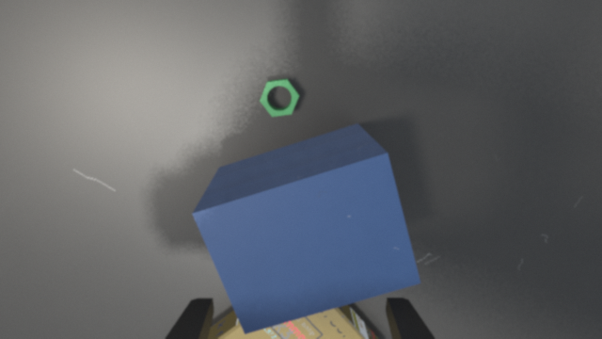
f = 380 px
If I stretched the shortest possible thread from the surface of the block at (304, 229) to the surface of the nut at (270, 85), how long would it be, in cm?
0.9
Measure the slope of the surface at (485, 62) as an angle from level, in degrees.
0
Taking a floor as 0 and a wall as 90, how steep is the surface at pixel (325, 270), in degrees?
0
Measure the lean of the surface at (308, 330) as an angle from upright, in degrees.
90
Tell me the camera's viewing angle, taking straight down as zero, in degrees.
17
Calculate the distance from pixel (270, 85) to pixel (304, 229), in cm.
4.3
